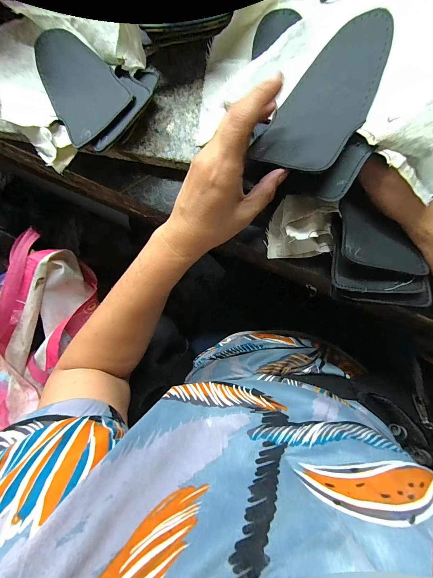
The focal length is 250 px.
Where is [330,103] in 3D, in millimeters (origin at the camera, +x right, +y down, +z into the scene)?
(106, -172, 234)

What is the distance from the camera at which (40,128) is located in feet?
0.909

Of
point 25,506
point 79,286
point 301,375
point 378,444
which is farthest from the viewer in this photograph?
point 79,286

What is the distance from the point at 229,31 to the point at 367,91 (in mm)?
164

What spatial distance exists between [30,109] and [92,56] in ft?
0.300

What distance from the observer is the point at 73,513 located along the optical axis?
132 millimetres

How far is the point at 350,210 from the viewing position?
245mm

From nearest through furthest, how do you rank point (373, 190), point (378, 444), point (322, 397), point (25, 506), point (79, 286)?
1. point (25, 506)
2. point (378, 444)
3. point (373, 190)
4. point (322, 397)
5. point (79, 286)

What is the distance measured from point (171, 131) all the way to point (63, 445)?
311 millimetres

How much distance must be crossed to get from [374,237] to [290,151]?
11.3cm

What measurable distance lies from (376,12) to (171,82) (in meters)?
0.205

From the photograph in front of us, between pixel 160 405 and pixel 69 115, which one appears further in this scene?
pixel 69 115

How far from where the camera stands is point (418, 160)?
0.204 m

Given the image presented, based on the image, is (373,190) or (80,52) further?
(80,52)

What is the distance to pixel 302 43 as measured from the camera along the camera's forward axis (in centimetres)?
25.8

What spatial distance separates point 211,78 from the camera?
285 millimetres

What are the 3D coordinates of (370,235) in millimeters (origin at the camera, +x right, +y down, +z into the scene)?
(146, -51, 240)

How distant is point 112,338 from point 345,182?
27.0 cm

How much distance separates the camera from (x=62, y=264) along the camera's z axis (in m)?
0.450

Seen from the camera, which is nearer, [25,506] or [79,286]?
[25,506]

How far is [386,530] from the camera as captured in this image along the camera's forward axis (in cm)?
16.6

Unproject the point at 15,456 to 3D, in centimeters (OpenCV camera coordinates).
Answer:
(-13.1, 10.9, 16.5)

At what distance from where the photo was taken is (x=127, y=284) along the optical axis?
0.860 ft
